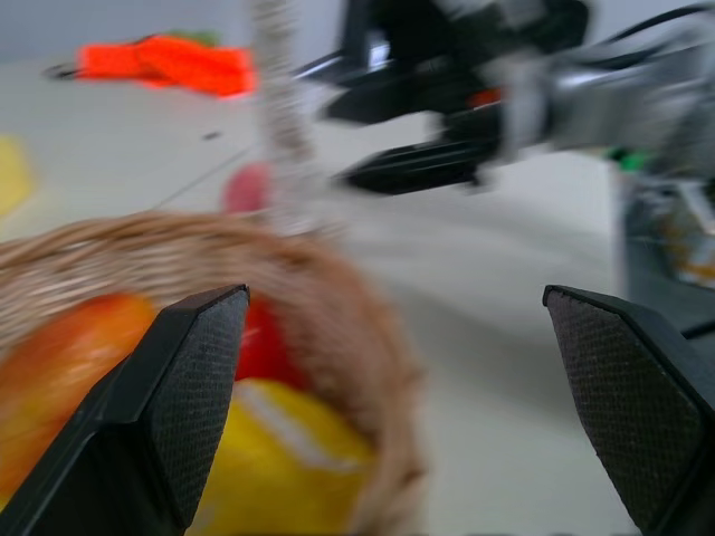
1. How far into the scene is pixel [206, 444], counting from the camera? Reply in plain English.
Along the camera's viewing axis, pixel [206, 444] is 7.6 cm out.
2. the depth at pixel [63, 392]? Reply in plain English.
From the viewpoint of this photo, pixel [63, 392] is 17.6 cm away.
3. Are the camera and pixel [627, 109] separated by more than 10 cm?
yes
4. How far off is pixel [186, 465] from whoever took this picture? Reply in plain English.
The estimated depth of pixel [186, 465] from the camera is 6.9 cm.
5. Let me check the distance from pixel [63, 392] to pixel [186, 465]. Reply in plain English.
Measured point to point, pixel [63, 392] and pixel [186, 465] are 14.3 cm apart.
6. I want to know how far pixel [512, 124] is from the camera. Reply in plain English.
The camera's distance to pixel [512, 124] comes out to 23.8 cm.
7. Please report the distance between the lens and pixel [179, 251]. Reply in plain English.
Pixel [179, 251] lies at roughly 22.0 cm from the camera.
